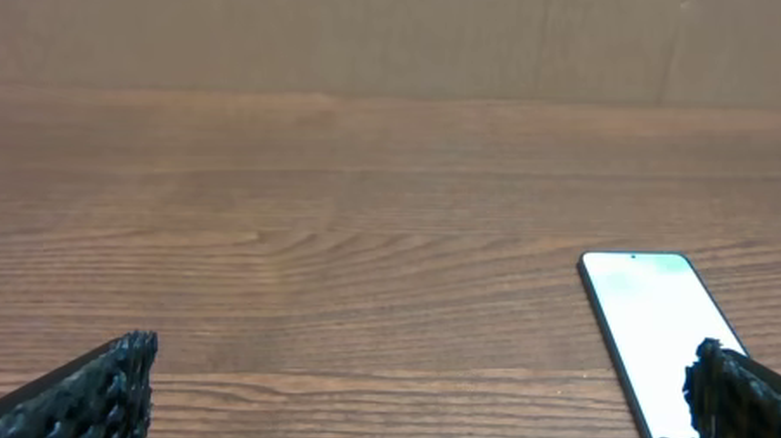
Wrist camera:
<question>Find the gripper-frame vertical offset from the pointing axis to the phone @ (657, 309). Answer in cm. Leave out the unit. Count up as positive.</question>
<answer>-15.0</answer>
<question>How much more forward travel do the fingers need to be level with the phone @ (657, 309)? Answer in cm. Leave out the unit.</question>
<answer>19.7</answer>
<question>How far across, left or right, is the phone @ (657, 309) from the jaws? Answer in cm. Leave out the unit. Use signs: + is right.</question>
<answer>13.6</answer>
